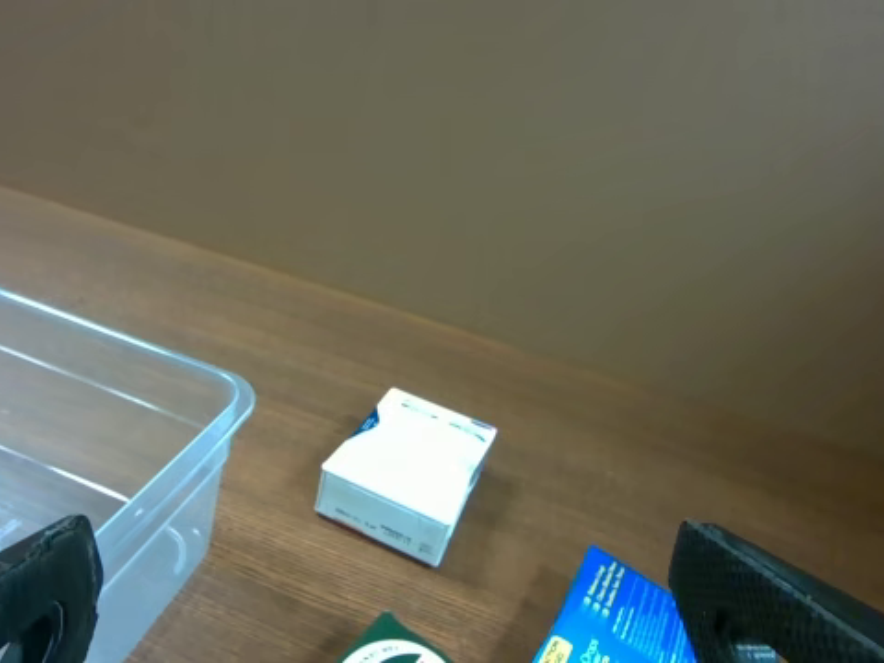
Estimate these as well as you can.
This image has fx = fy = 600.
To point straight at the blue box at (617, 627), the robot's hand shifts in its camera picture down.
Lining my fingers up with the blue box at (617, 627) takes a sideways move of 10cm right.
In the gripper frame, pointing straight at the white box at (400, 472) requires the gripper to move down.
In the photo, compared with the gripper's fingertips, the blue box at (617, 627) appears lower.
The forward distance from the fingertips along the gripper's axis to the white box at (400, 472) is 21cm.
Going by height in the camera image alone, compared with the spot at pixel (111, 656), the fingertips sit higher.
